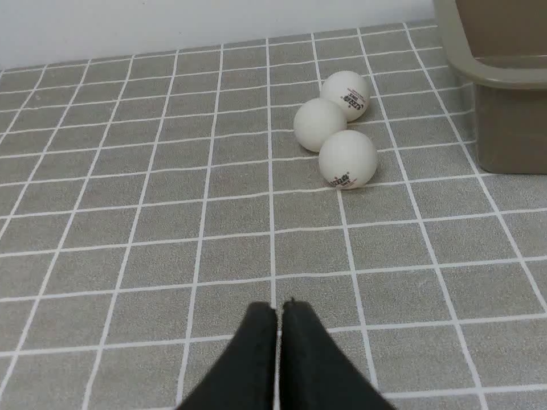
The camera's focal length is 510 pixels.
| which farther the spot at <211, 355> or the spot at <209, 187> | spot at <209, 187> |
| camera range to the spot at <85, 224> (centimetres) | 35.1 |
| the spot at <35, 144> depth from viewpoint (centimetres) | 43.3 |
